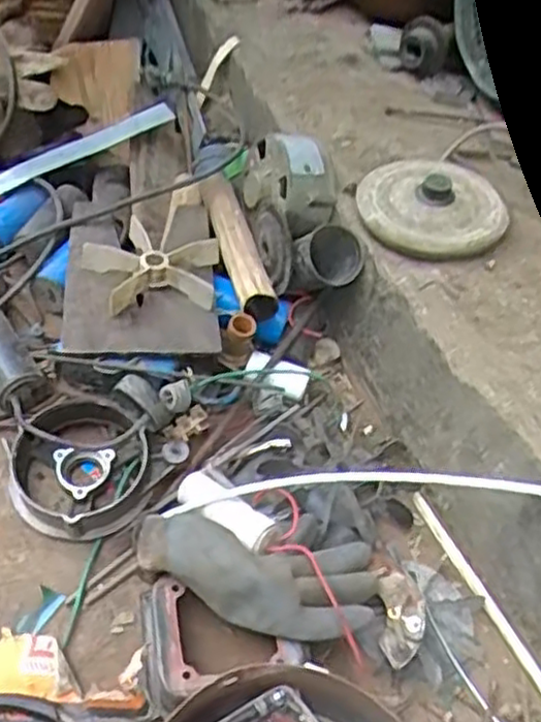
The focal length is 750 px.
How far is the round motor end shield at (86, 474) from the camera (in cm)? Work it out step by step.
Edge pixels: (7, 463), (150, 463)
Physical size ~ 12.7 cm
Size in pixels = 150 - 7 = 143 px
Distance = focal length * physical size / size in pixels = 750 * 12.7 / 143 = 66.6 cm
